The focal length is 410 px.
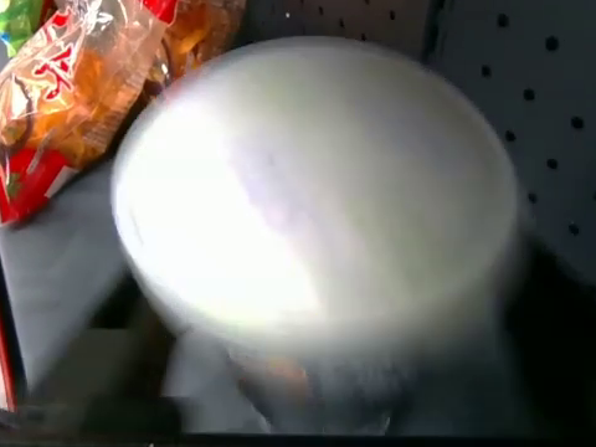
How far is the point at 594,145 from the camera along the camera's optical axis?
0.18 meters

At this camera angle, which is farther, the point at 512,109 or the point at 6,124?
the point at 6,124

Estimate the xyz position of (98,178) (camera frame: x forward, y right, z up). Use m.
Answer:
(0.364, -0.175, 0.040)

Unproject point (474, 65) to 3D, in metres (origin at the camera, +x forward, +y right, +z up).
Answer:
(0.211, 0.091, 0.082)

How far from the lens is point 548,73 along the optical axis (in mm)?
180

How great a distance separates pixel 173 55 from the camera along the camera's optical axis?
1.101 ft

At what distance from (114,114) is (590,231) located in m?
0.34

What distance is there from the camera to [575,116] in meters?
0.18

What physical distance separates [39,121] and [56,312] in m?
0.15

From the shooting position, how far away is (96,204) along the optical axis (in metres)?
0.35

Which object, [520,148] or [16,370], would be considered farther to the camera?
[16,370]

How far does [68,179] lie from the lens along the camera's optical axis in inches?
14.07

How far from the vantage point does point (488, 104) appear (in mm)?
215

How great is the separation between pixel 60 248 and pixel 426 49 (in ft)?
0.97

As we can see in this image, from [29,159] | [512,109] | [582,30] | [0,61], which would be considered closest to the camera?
[582,30]

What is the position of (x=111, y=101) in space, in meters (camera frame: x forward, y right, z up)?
(0.325, -0.146, 0.096)

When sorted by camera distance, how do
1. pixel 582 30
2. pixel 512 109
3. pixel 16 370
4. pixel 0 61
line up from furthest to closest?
pixel 0 61 → pixel 16 370 → pixel 512 109 → pixel 582 30

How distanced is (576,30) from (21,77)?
360mm

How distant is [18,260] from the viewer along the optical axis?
1.039 feet

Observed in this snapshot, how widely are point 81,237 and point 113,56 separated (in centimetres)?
14.0

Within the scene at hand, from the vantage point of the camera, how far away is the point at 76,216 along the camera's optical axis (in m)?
0.34

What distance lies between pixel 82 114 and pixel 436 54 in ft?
0.87

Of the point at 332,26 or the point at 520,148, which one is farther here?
the point at 332,26
